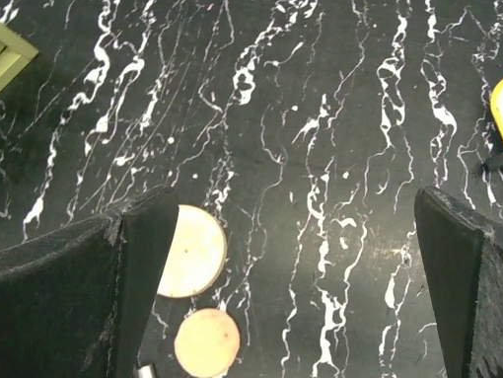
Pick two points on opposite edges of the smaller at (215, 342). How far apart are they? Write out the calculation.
True size ≈ 6.1 cm
Edges: (174, 342), (240, 342)
Apparent size = 240 - 174 = 66 px
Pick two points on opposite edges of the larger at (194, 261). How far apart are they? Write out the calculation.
True size ≈ 8.0 cm
Edges: (185, 297), (207, 212)
Apparent size = √((207 - 185)² + (297 - 212)²) = 88 px
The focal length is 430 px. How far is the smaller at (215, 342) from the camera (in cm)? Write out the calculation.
Depth = focal length × true size / apparent size = 430 × 6.1 / 66 = 39.7 cm
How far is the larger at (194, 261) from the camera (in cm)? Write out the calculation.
Depth = focal length × true size / apparent size = 430 × 8.0 / 88 = 39.1 cm
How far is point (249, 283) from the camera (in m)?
0.41
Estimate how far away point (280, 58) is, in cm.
47.7
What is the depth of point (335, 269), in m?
0.41
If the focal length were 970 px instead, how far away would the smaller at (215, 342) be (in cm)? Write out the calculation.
Depth = focal length × true size / apparent size = 970 × 6.1 / 66 = 89.7 cm
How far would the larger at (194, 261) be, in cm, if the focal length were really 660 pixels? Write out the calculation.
Depth = focal length × true size / apparent size = 660 × 8.0 / 88 = 60.0 cm
